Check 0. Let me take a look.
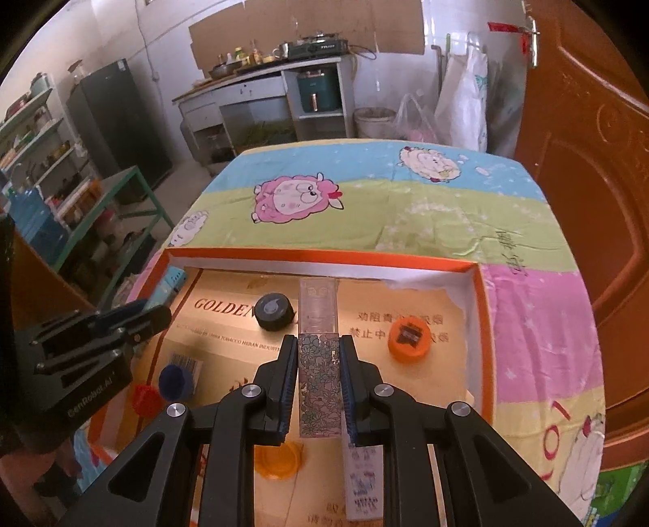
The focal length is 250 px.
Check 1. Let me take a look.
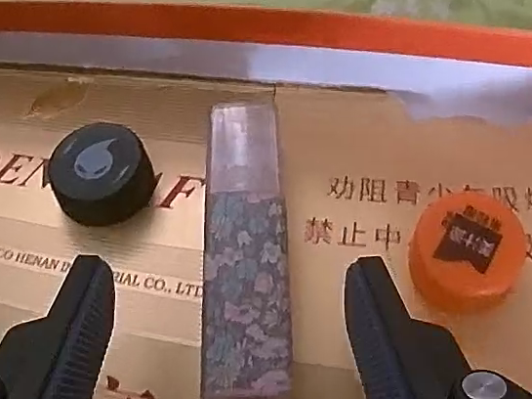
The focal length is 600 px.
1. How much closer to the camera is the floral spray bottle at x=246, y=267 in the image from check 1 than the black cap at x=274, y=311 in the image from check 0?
5.4 centimetres
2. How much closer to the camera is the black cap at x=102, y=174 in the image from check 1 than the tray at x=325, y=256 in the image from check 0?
3.0 centimetres
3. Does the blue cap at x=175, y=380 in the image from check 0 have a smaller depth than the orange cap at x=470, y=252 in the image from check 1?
No
